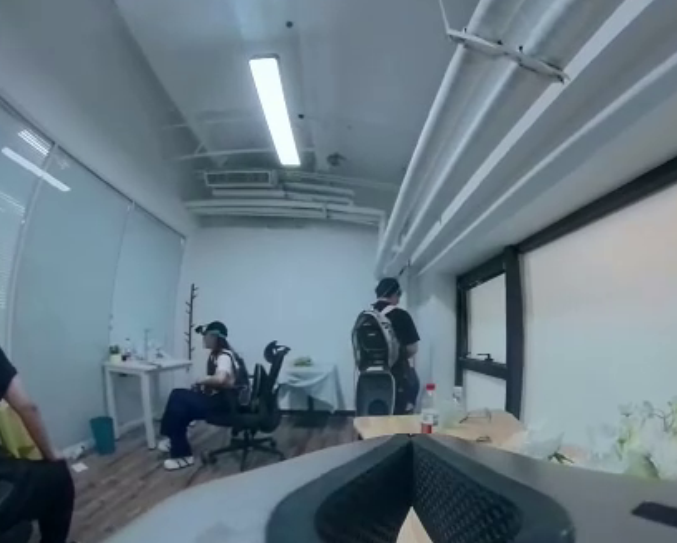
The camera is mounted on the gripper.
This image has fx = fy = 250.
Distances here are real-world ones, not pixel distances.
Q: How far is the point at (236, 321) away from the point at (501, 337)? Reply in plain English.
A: I get 3.11 m.
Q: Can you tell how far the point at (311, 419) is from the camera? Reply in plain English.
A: Roughly 2.93 m.
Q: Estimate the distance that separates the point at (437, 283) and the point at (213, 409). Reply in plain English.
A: My estimate is 2.32 m.
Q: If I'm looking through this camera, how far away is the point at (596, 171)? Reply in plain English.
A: 0.64 m, roughly.
